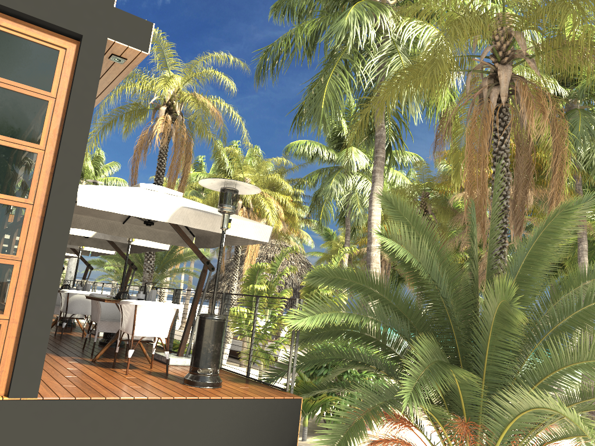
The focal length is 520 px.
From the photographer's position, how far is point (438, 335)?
6.68 m

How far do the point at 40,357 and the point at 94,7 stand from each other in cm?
291

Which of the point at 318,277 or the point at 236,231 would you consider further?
the point at 318,277

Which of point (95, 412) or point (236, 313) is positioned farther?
point (236, 313)

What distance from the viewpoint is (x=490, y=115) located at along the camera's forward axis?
8476 mm

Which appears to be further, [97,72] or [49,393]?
[97,72]

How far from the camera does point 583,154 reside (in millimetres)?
17641

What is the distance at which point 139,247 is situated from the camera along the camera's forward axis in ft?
35.1

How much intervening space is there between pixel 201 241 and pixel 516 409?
16.6 ft

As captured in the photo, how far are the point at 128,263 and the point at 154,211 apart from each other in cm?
471

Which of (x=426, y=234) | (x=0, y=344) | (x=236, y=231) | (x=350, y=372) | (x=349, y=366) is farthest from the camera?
(x=350, y=372)

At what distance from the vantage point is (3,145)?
4007mm

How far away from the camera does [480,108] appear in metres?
9.58

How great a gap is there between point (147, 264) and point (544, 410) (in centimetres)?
1693

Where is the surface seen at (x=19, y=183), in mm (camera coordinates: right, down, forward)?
(-2184, -231, 4047)

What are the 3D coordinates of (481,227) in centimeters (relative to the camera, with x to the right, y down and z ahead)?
(292, 22, 815)

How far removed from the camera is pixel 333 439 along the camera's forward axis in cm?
471

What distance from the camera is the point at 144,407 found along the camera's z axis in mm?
4370

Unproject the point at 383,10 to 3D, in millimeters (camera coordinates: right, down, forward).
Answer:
(2302, -5403, 13743)

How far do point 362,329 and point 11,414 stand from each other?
15.2 ft

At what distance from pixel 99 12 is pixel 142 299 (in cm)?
345

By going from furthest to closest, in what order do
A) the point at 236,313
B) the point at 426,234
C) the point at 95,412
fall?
the point at 236,313, the point at 426,234, the point at 95,412

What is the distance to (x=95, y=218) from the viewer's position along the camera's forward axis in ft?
25.0
